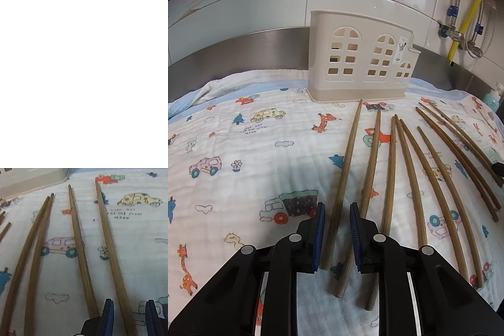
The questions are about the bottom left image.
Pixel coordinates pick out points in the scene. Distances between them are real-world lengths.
What distance separates the spot at pixel (5, 258) from the spot at pixel (71, 169)?
I'd say 8.0 inches.

What distance separates the spot at pixel (165, 238) from the spot at pixel (16, 265)?
I'd say 5.9 inches.

What distance separates the spot at pixel (79, 326) from the spot at pixel (30, 318)?
I'd say 1.7 inches.

Report the depth value at the spot at pixel (71, 169).
Approximately 12.3 inches.

Distance of the spot at pixel (30, 245) from the lens?
7.8 inches, roughly.

Quick one: depth of the spot at pixel (5, 258)?
That's 7.7 inches.

